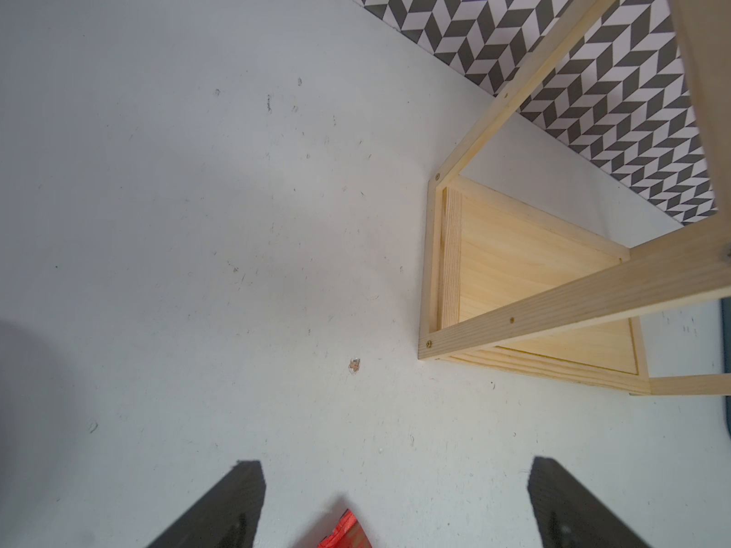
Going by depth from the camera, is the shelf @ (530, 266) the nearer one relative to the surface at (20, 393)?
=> No.
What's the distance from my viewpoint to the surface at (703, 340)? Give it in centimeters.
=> 44.7 centimetres or so.
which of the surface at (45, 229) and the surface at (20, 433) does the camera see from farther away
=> the surface at (45, 229)
